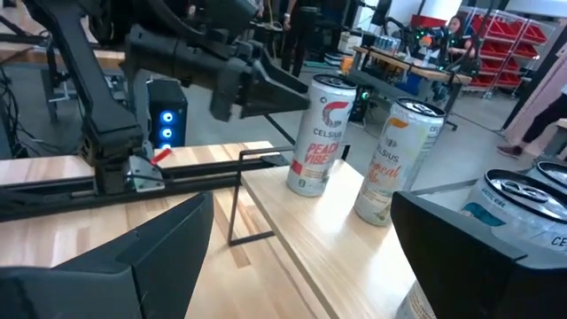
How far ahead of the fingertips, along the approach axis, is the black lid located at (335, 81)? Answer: Approximately 0.266 m
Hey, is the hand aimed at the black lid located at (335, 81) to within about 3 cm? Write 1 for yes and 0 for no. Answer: 0
